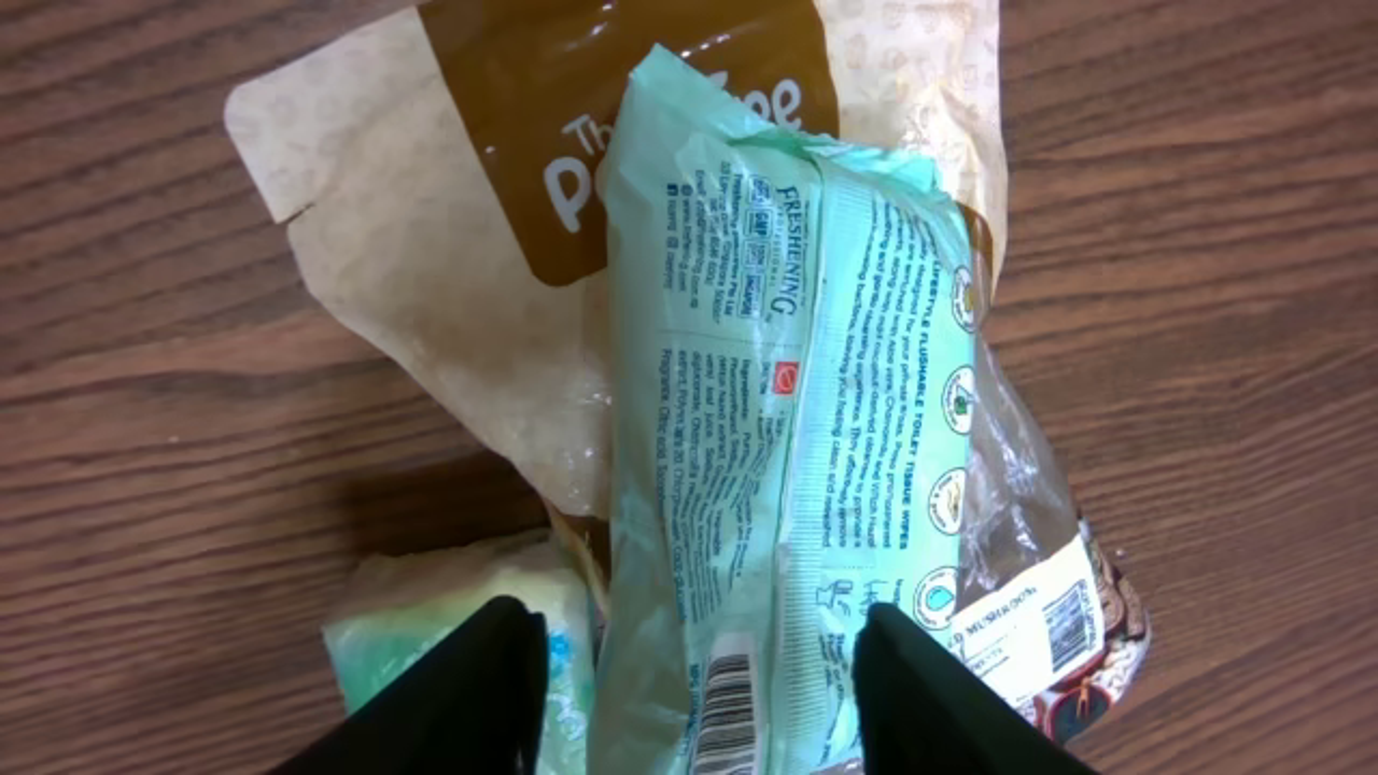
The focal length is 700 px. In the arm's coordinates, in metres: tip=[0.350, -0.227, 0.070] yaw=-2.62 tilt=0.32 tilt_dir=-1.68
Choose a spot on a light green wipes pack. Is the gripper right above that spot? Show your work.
Light green wipes pack: at (791, 255)
Going straight down, the gripper lands at: (666, 585)
Error right in the picture ≈ 0.020 m
Error up in the picture ≈ 0.051 m
Picture right, in the arm's axes = (cos(yaw), sin(yaw)) = (cos(-2.62), sin(-2.62)) = (-0.867, -0.498)
Picture up, in the arm's axes = (-sin(yaw), cos(yaw)) = (0.498, -0.867)
Move = error right × picture right + error up × picture up = 0.020 × (-0.867, -0.498) + 0.051 × (0.498, -0.867) = (0.008, -0.054) m
Target = tip + move = (0.350, -0.227) + (0.008, -0.054) = (0.358, -0.281) m
Length of the move = √(0.008² + (-0.054)²) = 0.055 m
Lined up (within 0.02 m)? 0.055 ≥ 0.02, so no
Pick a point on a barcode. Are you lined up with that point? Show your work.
Barcode: at (1069, 612)
Going straight down, the gripper lands at: (666, 585)
Error right in the picture ≈ 0.102 m
Error up in the picture ≈ -0.031 m
Picture right, in the arm's axes = (cos(yaw), sin(yaw)) = (cos(-2.62), sin(-2.62)) = (-0.867, -0.498)
Picture up, in the arm's axes = (-sin(yaw), cos(yaw)) = (0.498, -0.867)
Move = error right × picture right + error up × picture up = 0.102 × (-0.867, -0.498) + (-0.031) × (0.498, -0.867) = (-0.104, -0.024) m
Target = tip + move = (0.350, -0.227) + (-0.104, -0.024) = (0.246, -0.251) m
Length of the move = √((-0.104)² + (-0.024)²) = 0.107 m
Lined up (within 0.02 m)? 0.107 ≥ 0.02, so no
